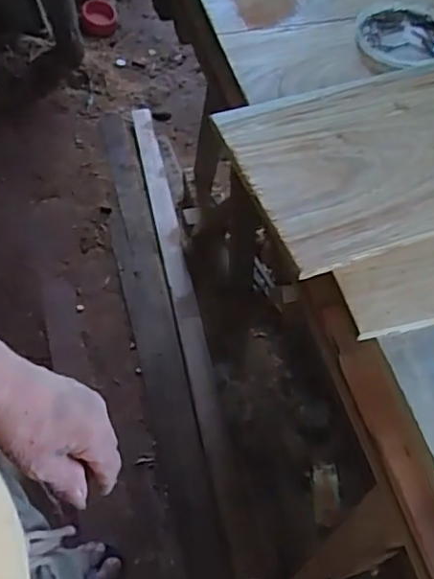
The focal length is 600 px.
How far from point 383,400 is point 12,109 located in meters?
1.62

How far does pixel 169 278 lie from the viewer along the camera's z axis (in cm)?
150.9

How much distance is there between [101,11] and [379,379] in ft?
6.54

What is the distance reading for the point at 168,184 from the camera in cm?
170.2

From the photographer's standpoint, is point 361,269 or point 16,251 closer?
point 361,269

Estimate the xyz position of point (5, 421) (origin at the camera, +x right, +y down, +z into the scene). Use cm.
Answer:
(-15.2, 9.5, 42.5)

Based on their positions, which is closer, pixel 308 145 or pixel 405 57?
pixel 308 145

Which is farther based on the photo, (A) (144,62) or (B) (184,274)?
(A) (144,62)

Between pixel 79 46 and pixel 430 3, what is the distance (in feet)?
4.62

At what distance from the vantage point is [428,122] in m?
0.65

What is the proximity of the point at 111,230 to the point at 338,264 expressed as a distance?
1.15 meters

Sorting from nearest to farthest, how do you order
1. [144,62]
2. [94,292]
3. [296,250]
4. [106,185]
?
[296,250] → [94,292] → [106,185] → [144,62]

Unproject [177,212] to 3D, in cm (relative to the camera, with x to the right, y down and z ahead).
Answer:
(-10.9, -21.4, 166.5)

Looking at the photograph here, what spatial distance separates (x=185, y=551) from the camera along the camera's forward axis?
119.9 centimetres

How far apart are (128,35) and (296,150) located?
179.8 centimetres

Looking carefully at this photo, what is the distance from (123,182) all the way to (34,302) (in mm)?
450

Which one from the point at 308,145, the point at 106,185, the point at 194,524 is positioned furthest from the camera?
the point at 106,185

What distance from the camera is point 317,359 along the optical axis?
1.43 m

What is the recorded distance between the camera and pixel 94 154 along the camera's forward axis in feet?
5.67

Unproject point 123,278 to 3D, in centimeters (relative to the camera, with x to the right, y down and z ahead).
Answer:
(-23.8, -2.8, 151.4)

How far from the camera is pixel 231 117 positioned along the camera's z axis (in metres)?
0.63

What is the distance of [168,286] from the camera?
1504mm

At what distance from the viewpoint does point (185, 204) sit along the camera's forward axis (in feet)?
5.39
